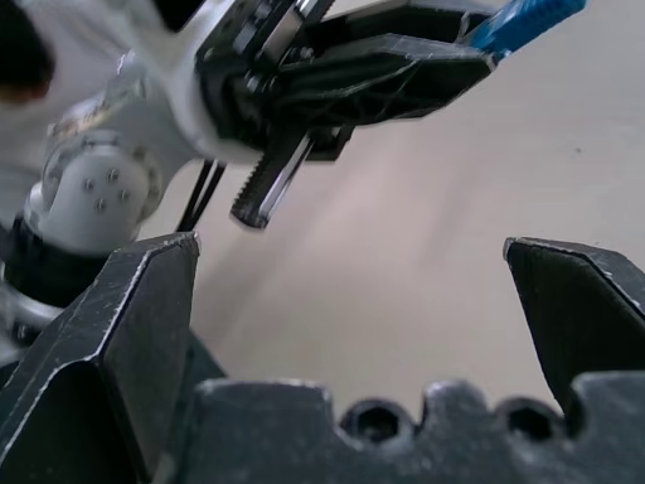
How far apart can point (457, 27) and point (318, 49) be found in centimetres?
5.5

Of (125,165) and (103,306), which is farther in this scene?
(125,165)

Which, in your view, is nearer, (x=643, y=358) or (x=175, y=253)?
(x=643, y=358)

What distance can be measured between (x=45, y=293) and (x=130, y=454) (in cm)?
20.6

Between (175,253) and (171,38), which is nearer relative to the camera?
(175,253)

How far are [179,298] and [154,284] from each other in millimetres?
14

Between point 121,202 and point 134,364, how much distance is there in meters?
0.184

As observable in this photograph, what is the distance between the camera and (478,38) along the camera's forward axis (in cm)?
12.5

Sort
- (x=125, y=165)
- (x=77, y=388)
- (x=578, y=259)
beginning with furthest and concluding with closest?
1. (x=125, y=165)
2. (x=578, y=259)
3. (x=77, y=388)

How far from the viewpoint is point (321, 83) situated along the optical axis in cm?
14.8

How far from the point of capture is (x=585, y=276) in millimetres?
76

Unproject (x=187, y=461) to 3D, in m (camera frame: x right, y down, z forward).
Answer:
(-0.013, 0.020, 0.046)

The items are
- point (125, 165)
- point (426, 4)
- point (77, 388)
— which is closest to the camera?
point (77, 388)

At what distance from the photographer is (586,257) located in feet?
0.257

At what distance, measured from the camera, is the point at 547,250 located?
88 mm

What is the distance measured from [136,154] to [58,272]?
69 mm

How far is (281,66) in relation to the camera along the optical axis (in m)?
0.165

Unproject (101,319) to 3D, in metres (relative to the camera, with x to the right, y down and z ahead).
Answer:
(-0.029, 0.010, 0.064)

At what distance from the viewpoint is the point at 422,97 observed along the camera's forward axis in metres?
0.131

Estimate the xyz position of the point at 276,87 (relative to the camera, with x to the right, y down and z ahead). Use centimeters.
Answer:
(-1.5, -5.1, 16.4)

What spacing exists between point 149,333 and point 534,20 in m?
0.103

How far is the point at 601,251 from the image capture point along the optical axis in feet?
0.262

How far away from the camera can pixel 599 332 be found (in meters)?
0.074
